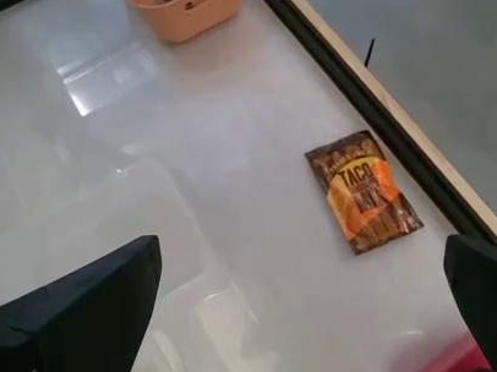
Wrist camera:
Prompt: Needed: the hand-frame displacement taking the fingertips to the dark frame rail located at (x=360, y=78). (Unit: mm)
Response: 94 mm to the right, 6 mm up and 375 mm forward to reach the dark frame rail located at (x=360, y=78).

